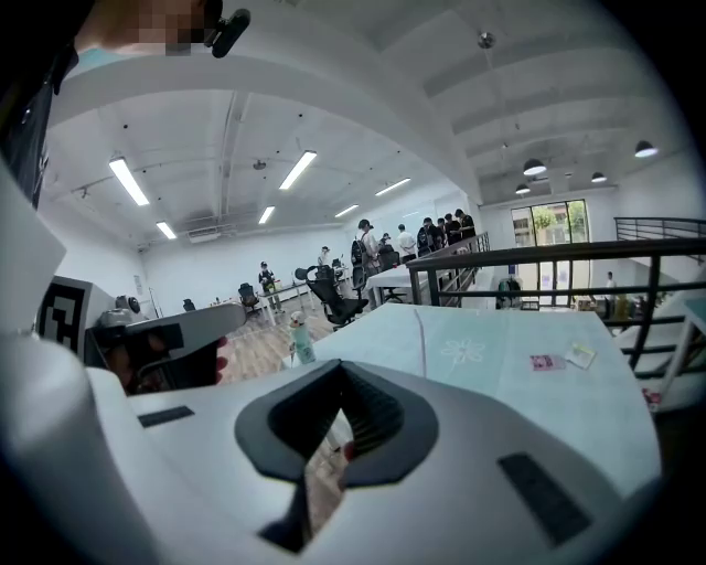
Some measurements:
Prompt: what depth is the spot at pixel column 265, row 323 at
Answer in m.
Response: 3.90 meters.

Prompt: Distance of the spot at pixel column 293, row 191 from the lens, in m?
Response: 4.42 meters.

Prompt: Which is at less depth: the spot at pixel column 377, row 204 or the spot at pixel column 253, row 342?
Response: The spot at pixel column 253, row 342.

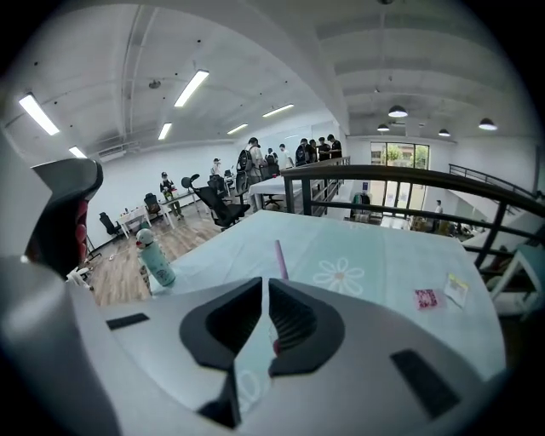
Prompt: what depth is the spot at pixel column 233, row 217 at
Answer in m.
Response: 1.85 meters.

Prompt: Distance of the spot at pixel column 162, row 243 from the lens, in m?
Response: 2.34 meters.

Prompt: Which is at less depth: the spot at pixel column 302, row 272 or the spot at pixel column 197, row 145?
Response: The spot at pixel column 302, row 272.

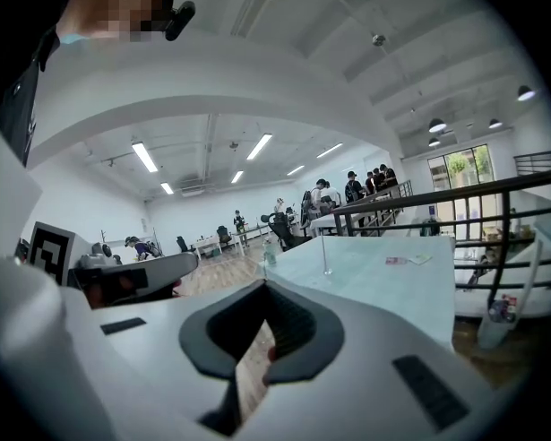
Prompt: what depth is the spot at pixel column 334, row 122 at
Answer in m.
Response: 1.55 meters.

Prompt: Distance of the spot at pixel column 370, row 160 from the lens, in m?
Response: 4.26 meters.

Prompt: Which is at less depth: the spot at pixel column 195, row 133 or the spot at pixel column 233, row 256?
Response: The spot at pixel column 195, row 133.

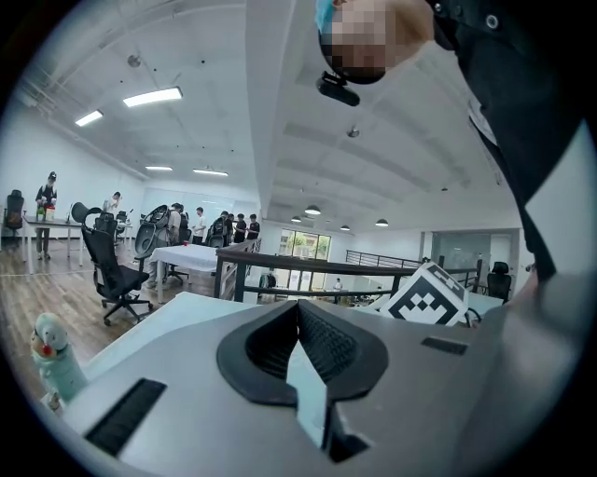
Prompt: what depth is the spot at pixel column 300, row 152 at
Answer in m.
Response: 3.56 meters.

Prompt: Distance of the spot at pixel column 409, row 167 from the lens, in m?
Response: 3.10 meters.

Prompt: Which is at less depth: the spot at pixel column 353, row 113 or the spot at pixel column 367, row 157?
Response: The spot at pixel column 353, row 113.

